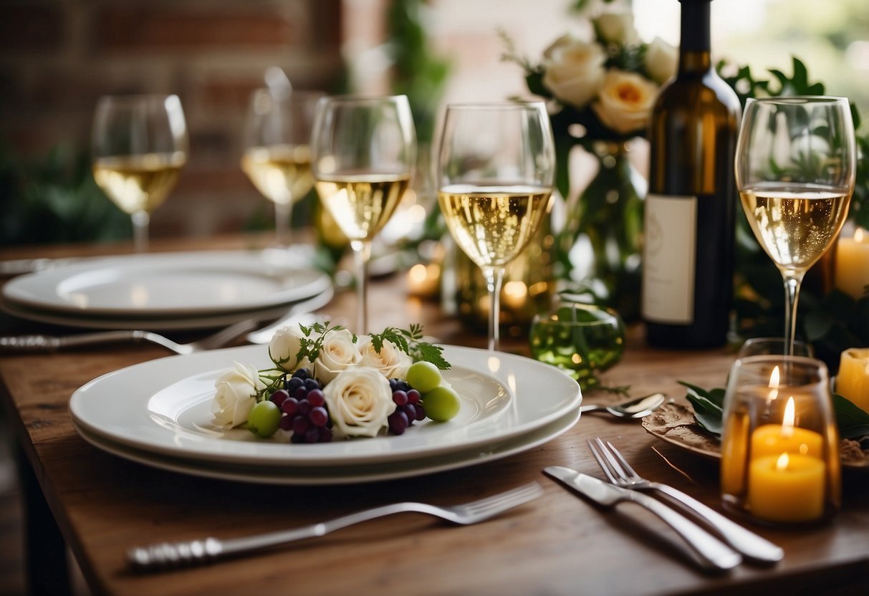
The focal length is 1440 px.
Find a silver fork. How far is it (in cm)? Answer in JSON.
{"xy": [280, 538], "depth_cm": 73.5}
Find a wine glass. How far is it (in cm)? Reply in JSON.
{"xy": [795, 183], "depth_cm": 92.9}
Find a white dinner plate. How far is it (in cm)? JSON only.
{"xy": [195, 436], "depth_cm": 80.6}
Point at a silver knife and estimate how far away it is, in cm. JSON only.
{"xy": [672, 518], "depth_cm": 74.4}
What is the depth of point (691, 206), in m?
1.099
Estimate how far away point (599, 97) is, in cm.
120.5
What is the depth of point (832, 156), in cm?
90.9
